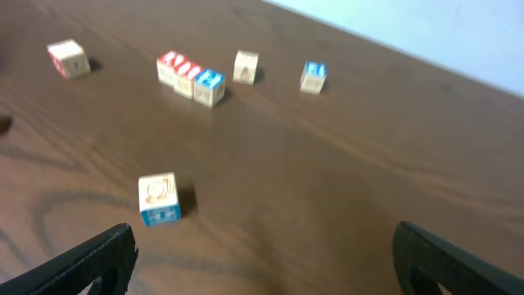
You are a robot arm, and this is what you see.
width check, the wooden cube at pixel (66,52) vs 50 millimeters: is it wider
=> No
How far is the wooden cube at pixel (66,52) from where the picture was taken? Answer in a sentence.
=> The wooden cube at pixel (66,52) sits about 320 millimeters away.
